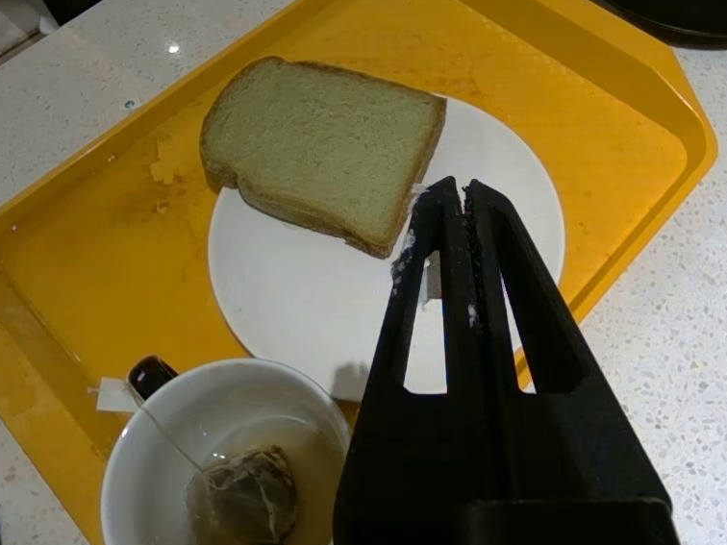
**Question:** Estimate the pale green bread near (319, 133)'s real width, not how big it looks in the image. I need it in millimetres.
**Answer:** Best guess: 132 millimetres.

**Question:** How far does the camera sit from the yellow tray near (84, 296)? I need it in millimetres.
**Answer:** 365 millimetres, roughly.

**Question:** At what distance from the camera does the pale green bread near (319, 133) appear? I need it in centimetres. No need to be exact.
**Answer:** The depth is 38 centimetres.

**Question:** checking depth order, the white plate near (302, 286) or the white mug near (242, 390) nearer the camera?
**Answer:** Looks like the white mug.

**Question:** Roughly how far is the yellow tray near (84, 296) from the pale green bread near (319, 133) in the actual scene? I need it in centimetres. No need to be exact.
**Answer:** Around 17 centimetres, point to point.

